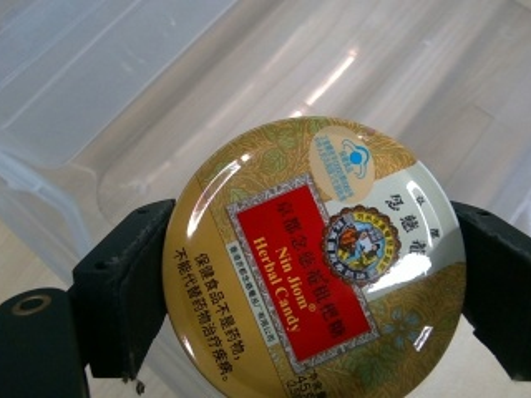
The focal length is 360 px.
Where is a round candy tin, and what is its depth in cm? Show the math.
Pixel: (316, 269)
Edge pixels: (165, 257), (463, 257)
Apparent span = 463 − 165 = 298 px
Physical span ≈ 6.6 cm
Distance from the camera = focal length × physical span / apparent span = 360 × 6.6 / 298 = 8.0 cm
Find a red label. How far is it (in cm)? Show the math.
Pixel: (316, 300)
Edge pixels: (270, 199), (334, 345)
Apparent span = √((334 − 270)² + (345 − 199)²) = 159 px
Physical span ≈ 3.4 cm
Distance from the camera = focal length × physical span / apparent span = 360 × 3.4 / 159 = 7.7 cm
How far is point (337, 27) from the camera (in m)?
0.261
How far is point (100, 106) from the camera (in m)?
0.246
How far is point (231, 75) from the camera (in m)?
0.252
